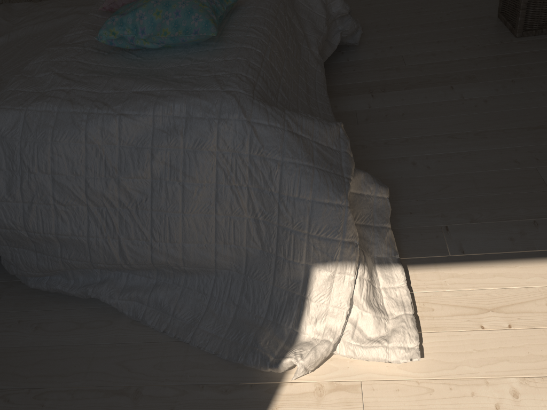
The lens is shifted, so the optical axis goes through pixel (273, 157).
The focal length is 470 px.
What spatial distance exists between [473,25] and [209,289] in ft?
6.28

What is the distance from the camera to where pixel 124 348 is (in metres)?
1.20

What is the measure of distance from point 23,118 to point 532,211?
1388 millimetres

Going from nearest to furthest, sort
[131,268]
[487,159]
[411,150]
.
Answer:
[131,268], [487,159], [411,150]

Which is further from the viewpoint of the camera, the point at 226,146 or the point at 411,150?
the point at 411,150

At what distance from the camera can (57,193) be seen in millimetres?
1164

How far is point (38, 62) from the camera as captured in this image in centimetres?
137

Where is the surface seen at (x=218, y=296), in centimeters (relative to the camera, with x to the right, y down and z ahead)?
(-14, 36, 123)

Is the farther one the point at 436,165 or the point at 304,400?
the point at 436,165

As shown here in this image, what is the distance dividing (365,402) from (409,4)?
7.55 feet

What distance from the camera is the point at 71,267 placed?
4.10 ft

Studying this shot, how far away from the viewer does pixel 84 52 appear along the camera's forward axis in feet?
4.55

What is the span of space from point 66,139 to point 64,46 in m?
0.43

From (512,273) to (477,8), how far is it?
178 cm

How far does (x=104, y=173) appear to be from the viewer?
116 cm

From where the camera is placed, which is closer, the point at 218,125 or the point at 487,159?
the point at 218,125

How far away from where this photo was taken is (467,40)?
7.36 ft

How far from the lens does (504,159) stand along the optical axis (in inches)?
60.5

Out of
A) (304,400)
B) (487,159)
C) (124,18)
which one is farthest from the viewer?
(487,159)

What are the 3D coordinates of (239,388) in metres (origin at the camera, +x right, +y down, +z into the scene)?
(-0.08, 0.52, 1.07)

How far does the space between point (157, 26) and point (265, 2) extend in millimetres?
448

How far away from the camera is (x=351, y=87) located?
6.76 ft

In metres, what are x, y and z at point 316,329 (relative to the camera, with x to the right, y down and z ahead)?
(0.10, 0.40, 1.10)
